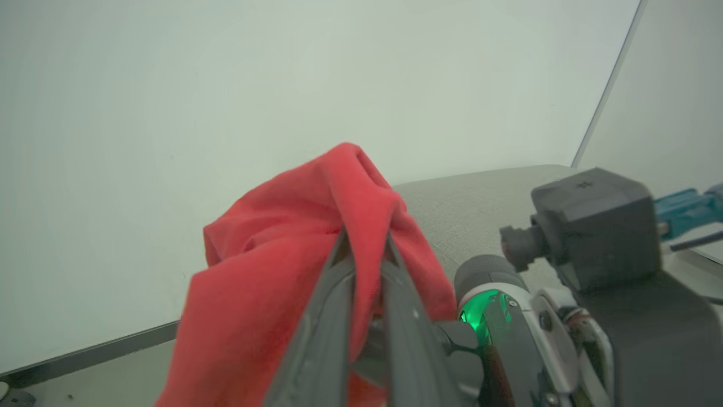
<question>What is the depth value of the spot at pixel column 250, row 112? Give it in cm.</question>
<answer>51.3 centimeters</answer>
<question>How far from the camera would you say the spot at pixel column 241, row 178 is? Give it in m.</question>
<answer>0.561 meters</answer>
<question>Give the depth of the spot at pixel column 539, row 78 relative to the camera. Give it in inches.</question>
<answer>36.0 inches</answer>
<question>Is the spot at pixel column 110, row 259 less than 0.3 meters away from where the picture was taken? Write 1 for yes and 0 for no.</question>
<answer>0</answer>
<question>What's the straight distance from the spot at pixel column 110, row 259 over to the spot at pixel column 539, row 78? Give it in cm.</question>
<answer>128.1 centimeters</answer>
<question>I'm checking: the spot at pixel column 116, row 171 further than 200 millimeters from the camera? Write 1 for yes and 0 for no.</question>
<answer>1</answer>
